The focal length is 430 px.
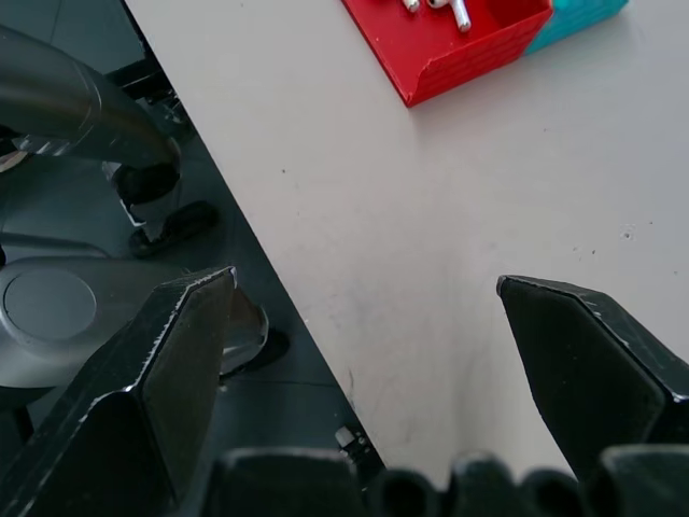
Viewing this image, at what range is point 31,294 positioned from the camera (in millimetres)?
284

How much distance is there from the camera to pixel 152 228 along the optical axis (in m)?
0.834

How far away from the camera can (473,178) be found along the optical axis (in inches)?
7.91

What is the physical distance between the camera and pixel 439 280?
0.617 feet

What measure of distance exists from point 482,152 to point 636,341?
6.11 inches

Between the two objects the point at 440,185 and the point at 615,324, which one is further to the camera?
the point at 440,185

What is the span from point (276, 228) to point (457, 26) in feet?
0.465

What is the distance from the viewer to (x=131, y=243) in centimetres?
86.8

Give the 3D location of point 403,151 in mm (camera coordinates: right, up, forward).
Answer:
(31, 50, 202)

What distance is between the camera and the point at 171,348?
2.58 inches

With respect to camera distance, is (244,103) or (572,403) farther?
(244,103)

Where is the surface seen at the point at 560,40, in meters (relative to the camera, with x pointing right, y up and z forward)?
(0.116, 0.114, 0.220)

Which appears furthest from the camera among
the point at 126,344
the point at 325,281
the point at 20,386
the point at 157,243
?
the point at 157,243

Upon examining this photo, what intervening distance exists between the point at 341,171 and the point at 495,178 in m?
0.073

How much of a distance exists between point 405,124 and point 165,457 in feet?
0.592

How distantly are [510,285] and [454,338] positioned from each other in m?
0.089

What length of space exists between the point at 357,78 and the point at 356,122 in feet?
0.081

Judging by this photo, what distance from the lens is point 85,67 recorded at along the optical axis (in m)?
0.441

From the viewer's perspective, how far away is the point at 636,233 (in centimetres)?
19.9

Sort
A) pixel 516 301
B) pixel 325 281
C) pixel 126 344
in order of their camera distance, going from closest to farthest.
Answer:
pixel 126 344, pixel 516 301, pixel 325 281

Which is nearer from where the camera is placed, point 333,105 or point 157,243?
point 333,105

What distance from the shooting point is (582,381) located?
0.236 ft

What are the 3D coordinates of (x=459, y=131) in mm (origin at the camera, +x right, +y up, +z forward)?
(59, 61, 206)
